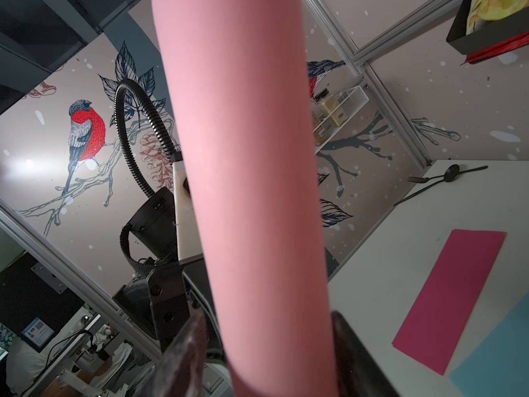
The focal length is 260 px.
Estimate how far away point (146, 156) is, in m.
0.767
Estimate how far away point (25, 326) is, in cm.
74.9
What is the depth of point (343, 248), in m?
0.916
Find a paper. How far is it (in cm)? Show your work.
Location: (429, 335)
Opposite edges: (417, 360), (475, 231)
Size in pixels = √((475 − 417)² + (360 − 231)²) = 141 px
Actual size ≈ 29.4 cm
Distance from the camera = focal length × actual size ÷ size in pixels = 260 × 29.4 ÷ 141 = 54.2 cm
